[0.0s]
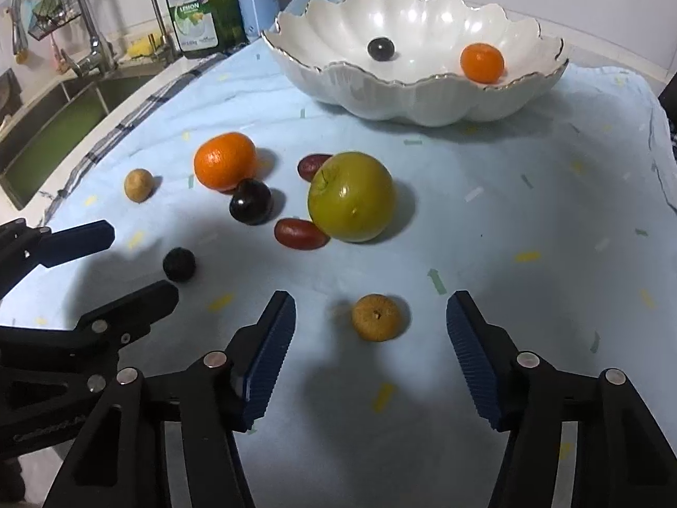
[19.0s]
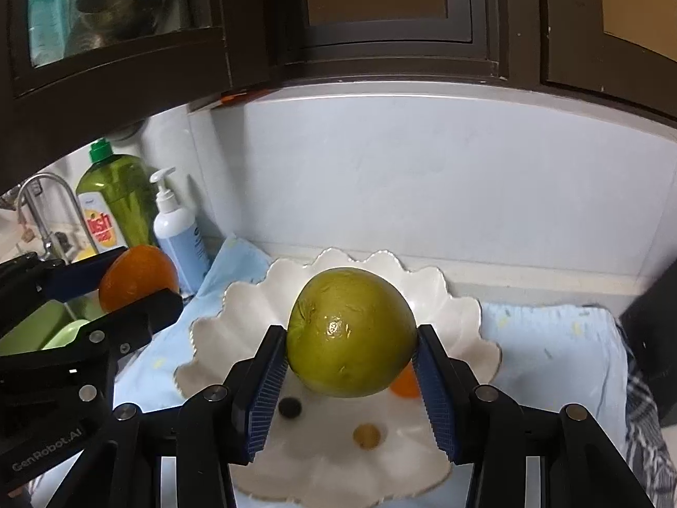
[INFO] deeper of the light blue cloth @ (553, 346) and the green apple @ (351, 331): light blue cloth
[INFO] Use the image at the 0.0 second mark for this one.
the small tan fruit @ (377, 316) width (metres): 0.02
